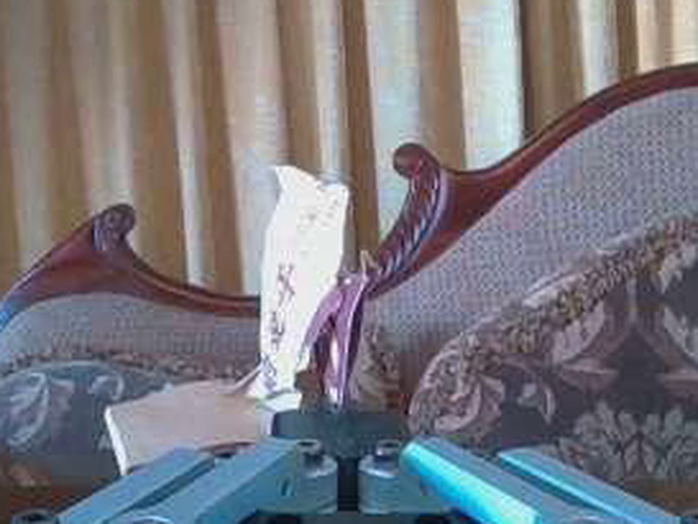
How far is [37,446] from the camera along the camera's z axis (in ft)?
5.243

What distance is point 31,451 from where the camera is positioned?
1598 millimetres

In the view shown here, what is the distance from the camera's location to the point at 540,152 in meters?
1.799

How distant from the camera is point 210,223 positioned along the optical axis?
7.902ft

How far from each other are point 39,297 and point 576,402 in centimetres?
100.1

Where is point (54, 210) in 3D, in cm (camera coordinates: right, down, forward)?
(-73.1, -12.8, 244.2)

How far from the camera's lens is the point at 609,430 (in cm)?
149.9

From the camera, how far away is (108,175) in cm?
240.9

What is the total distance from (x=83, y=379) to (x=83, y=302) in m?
0.246

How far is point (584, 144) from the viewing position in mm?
1771

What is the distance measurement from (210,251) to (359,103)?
506 millimetres

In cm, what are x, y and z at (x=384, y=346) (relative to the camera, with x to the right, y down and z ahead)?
(5.7, 13.7, 168.0)

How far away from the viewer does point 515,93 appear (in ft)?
7.321

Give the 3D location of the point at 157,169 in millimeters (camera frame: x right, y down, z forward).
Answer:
(-466, -225, 2394)

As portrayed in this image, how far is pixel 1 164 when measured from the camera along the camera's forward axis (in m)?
2.434

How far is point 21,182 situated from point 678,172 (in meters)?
1.551
